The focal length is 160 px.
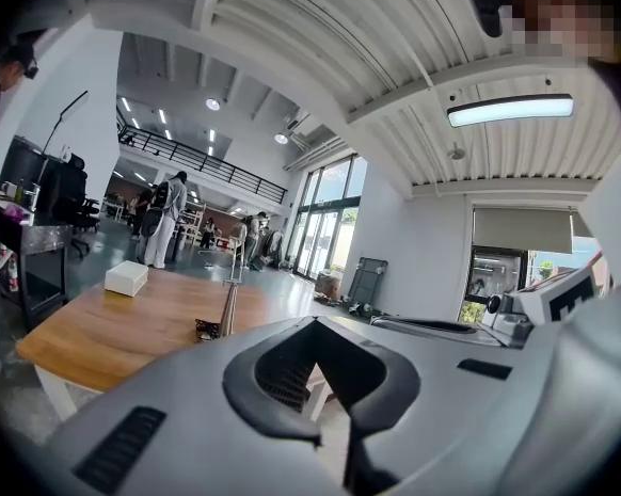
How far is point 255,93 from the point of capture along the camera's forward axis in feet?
13.513

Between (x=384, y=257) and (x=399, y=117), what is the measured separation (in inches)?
90.33

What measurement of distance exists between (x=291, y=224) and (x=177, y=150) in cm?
548.2

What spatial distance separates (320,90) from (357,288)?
319.4 centimetres

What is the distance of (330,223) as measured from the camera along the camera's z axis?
4807 millimetres

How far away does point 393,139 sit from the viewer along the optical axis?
170.8 cm

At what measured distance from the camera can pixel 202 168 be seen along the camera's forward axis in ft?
16.618

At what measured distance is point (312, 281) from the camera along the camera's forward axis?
4.827m

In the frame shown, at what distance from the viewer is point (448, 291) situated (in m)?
1.935

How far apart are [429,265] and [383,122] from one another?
7.212 feet

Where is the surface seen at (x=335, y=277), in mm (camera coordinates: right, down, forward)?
(575, 692, 3662)

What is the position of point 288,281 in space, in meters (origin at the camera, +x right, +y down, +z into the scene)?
(-0.601, 0.913, 4.377)

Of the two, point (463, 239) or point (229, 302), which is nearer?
point (229, 302)

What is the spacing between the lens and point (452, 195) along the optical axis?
208.1cm

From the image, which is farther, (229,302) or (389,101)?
(389,101)

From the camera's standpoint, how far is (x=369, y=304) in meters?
2.766

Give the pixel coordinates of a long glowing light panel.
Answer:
(508,108)

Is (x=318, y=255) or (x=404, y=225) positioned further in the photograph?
(x=318, y=255)
